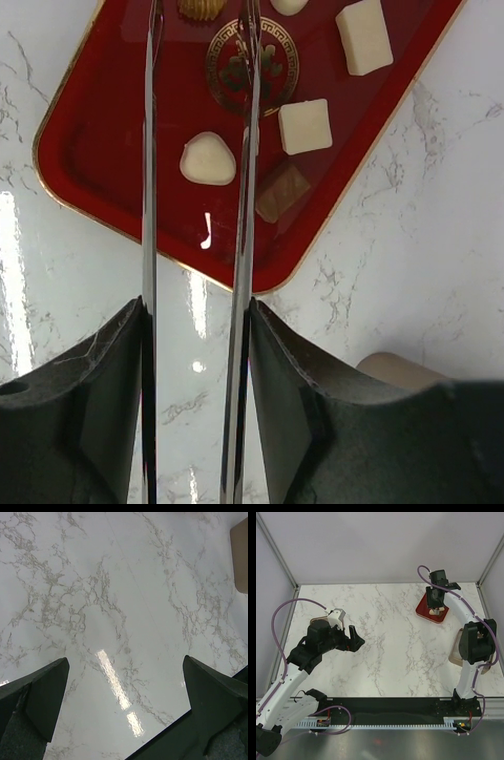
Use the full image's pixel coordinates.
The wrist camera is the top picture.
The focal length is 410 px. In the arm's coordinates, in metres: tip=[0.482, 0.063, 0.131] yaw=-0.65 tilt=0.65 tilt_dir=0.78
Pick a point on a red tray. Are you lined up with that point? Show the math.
Red tray: at (108, 168)
Where the gripper would land if lowered vertically: (178, 252)
Error right in the image ≈ -0.041 m
Error up in the image ≈ 0.048 m
Image right, in the arm's axes = (cos(yaw), sin(yaw)) = (cos(-0.65), sin(-0.65)) = (0.796, -0.605)
Image up, in the arm's axes = (-sin(yaw), cos(yaw)) = (0.605, 0.796)
Move = error right × image right + error up × image up = -0.041 × (0.796, -0.605) + 0.048 × (0.605, 0.796) = (-0.004, 0.063) m
New position = tip + move = (0.482, 0.063) + (-0.004, 0.063) = (0.478, 0.126) m
Length of the move = √((-0.004)² + 0.063²) = 0.063 m
Lined up (within 0.02 m)? 0.063 ≥ 0.02, so no
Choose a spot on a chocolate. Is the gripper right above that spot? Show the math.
Chocolate: at (282, 193)
Where the gripper would land if lowered vertically: (178, 252)
Error right in the image ≈ 0.062 m
Error up in the image ≈ 0.034 m
Image right, in the arm's axes = (cos(yaw), sin(yaw)) = (cos(-0.65), sin(-0.65)) = (0.796, -0.605)
Image up, in the arm's axes = (-sin(yaw), cos(yaw)) = (0.605, 0.796)
Move = error right × image right + error up × image up = 0.062 × (0.796, -0.605) + 0.034 × (0.605, 0.796) = (0.070, -0.010) m
New position = tip + move = (0.482, 0.063) + (0.070, -0.010) = (0.552, 0.053) m
Length of the move = √(0.070² + (-0.010)²) = 0.071 m
Lined up (within 0.02 m)? 0.071 ≥ 0.02, so no
